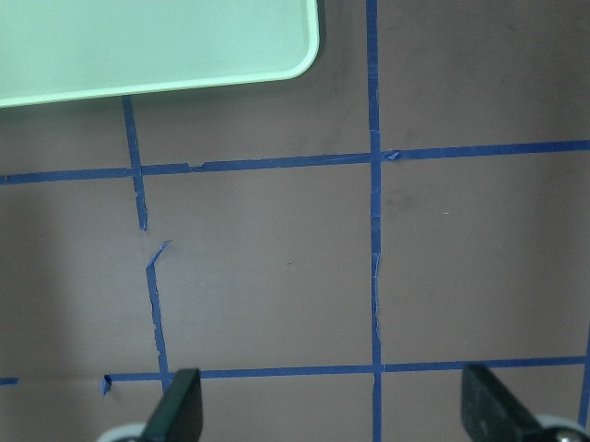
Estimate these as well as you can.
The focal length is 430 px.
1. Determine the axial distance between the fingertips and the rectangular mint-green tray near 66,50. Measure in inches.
10.5 inches.
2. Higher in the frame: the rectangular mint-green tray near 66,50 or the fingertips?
The rectangular mint-green tray near 66,50.
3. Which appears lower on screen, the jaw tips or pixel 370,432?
Pixel 370,432.
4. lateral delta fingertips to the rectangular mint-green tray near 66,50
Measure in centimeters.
Left: 23.5 centimeters.
